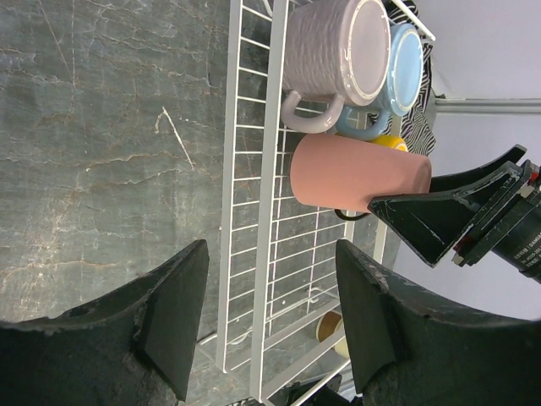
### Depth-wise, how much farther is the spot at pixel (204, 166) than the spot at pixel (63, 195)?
The spot at pixel (204, 166) is more remote from the camera than the spot at pixel (63, 195) by 9.6 centimeters.

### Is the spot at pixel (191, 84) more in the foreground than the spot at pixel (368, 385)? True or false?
false

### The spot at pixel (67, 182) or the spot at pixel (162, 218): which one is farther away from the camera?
Of the spot at pixel (67, 182) and the spot at pixel (162, 218), the camera is farther from the spot at pixel (162, 218).

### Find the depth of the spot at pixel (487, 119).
The spot at pixel (487, 119) lies at roughly 87.0 centimeters from the camera.

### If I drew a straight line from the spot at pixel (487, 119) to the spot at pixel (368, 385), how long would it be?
Measured point to point, the spot at pixel (487, 119) and the spot at pixel (368, 385) are 98.0 centimeters apart.

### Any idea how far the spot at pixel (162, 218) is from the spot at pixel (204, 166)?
The real-world distance between the spot at pixel (162, 218) and the spot at pixel (204, 166) is approximately 7.0 centimeters.

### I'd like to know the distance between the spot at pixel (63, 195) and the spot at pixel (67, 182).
The spot at pixel (67, 182) lies at a distance from the spot at pixel (63, 195) of about 1.1 centimeters.

